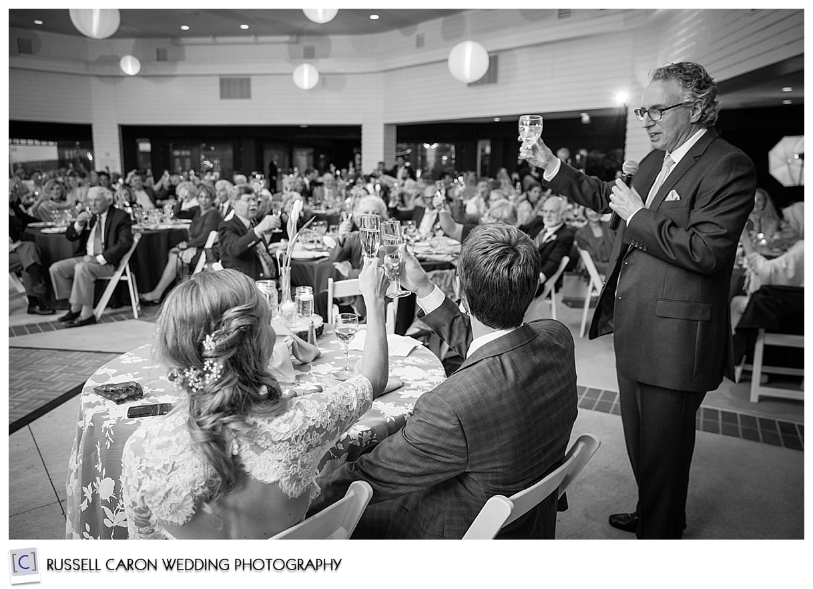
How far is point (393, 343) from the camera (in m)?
2.514
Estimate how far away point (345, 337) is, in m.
2.156
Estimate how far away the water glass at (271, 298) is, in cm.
260.2
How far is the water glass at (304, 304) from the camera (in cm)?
256.2
